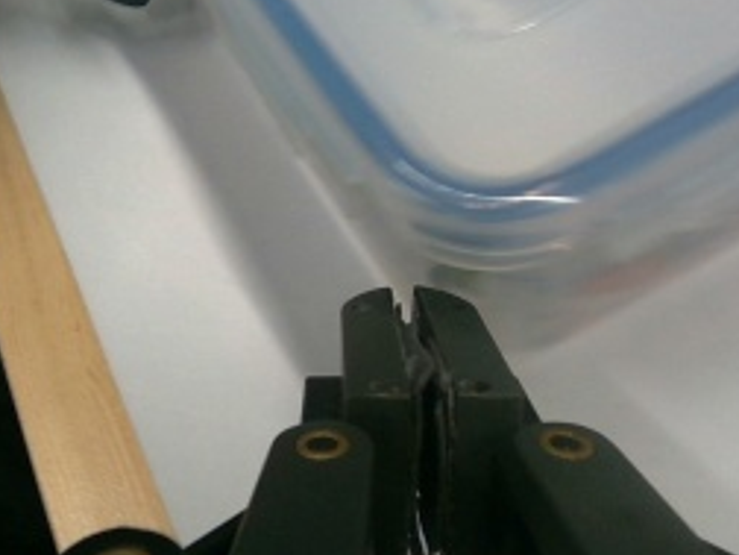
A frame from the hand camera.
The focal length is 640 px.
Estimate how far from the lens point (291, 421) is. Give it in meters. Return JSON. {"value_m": 0.137}
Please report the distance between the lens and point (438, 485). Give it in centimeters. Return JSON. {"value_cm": 7.7}
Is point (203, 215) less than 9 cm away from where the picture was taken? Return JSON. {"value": false}
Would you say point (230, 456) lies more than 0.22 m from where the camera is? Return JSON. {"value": false}
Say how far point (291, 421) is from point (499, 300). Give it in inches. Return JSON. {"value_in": 2.0}
